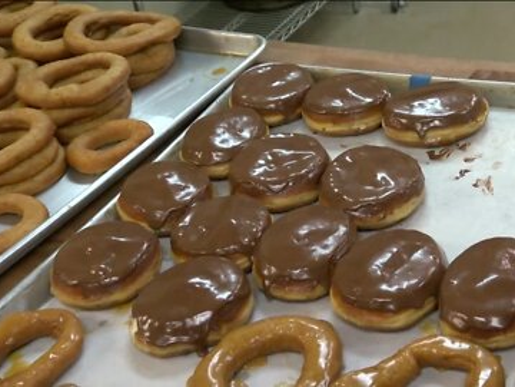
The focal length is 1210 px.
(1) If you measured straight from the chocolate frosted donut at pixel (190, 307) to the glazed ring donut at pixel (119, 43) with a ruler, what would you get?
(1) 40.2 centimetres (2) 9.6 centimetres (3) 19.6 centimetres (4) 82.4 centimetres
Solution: (1) 40.2 centimetres
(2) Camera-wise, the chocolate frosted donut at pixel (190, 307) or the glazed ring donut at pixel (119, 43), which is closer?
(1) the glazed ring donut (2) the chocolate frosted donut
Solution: (2) the chocolate frosted donut
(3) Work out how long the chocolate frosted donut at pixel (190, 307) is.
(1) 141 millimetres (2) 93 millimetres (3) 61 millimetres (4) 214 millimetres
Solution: (2) 93 millimetres
